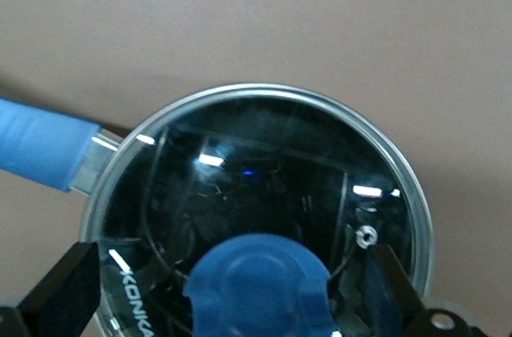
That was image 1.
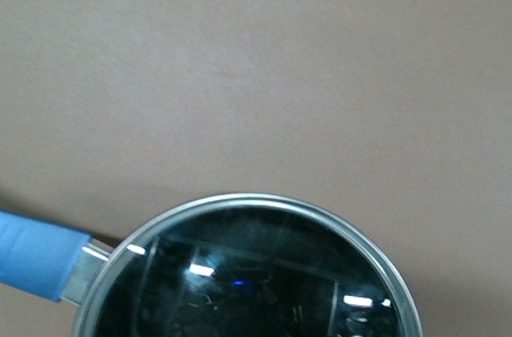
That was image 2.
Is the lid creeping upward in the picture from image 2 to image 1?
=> yes
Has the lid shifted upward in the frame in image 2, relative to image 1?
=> no
